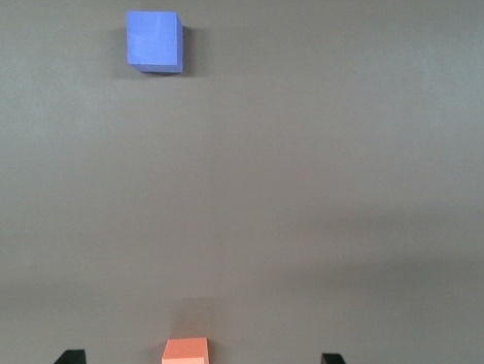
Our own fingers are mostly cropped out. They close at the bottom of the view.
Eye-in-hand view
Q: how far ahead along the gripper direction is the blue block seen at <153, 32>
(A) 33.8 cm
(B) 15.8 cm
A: A
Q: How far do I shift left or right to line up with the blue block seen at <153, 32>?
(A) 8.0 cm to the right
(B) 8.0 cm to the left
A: B
